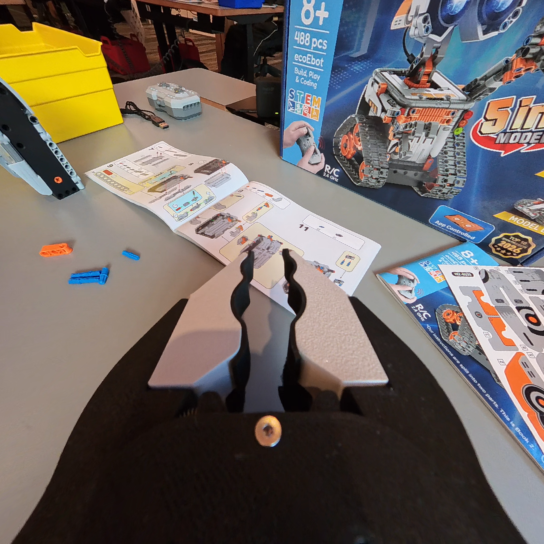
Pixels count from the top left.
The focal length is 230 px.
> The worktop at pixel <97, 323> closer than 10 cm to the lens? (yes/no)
No
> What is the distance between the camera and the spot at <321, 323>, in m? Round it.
0.08 m
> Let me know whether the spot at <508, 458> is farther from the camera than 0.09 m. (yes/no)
Yes
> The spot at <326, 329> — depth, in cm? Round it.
8 cm
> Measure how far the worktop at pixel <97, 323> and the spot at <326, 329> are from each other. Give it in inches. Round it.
7 in
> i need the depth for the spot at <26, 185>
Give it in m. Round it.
0.28 m
